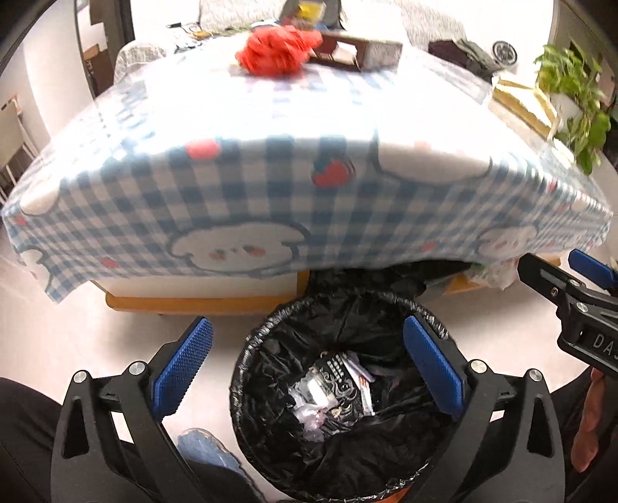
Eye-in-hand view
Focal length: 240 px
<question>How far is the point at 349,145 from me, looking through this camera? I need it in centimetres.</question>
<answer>The point at 349,145 sits about 12cm away.</answer>
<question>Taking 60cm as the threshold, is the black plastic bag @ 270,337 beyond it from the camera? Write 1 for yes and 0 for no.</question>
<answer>0</answer>
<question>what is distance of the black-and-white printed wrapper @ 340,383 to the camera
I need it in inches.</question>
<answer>I'd say 17in.</answer>
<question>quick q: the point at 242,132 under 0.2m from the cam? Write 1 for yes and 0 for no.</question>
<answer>1</answer>
